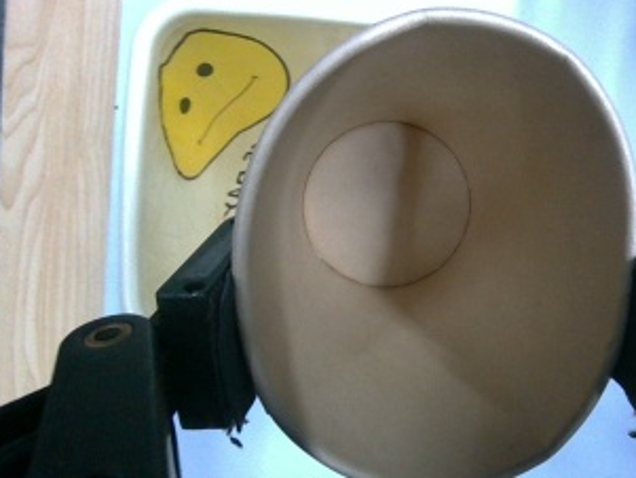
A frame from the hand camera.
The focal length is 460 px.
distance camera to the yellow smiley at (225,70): 22.7cm
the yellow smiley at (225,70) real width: 6.4cm
